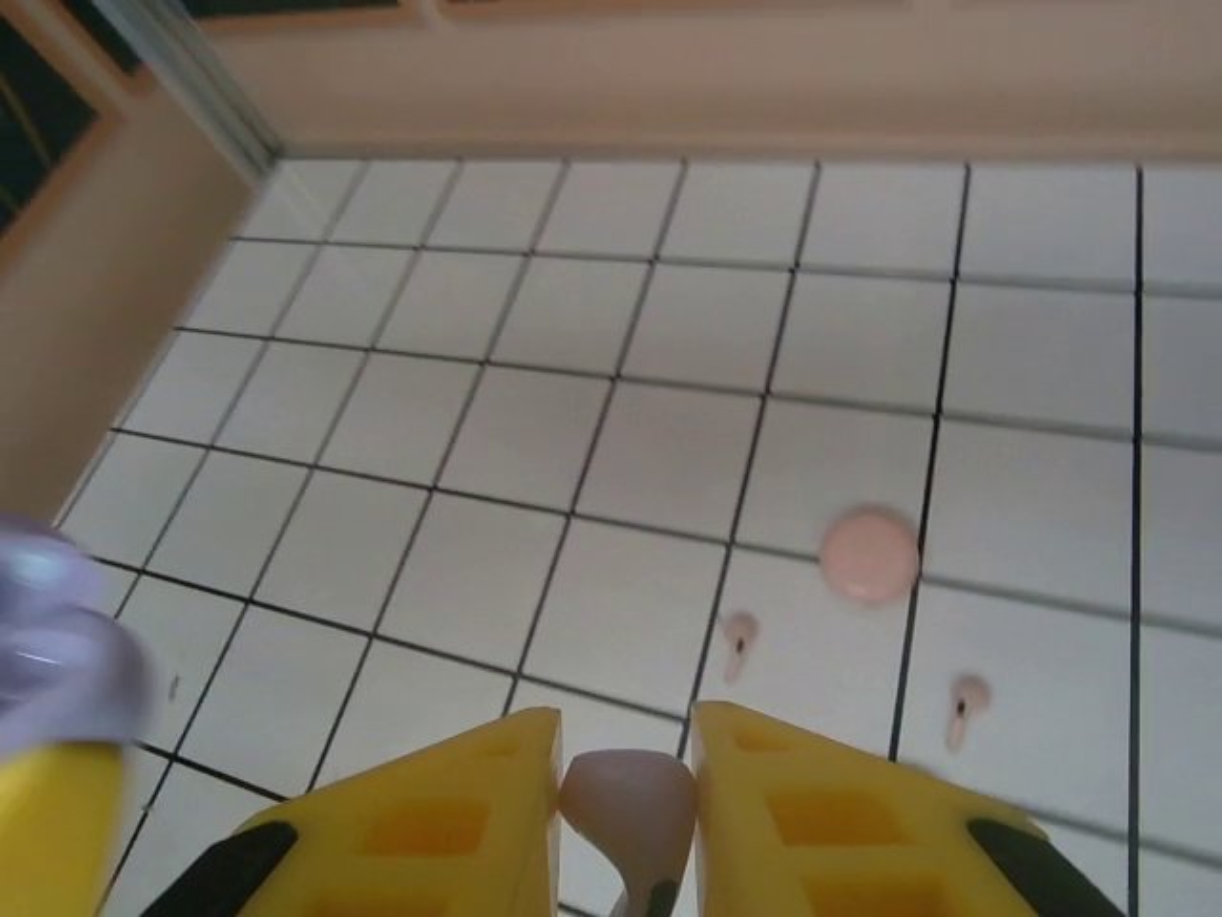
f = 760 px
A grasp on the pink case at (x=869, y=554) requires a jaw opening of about 0.05 m.
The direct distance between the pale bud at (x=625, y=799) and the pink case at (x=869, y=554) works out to 0.33 m.
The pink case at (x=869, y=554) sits 0.39 m from the camera.
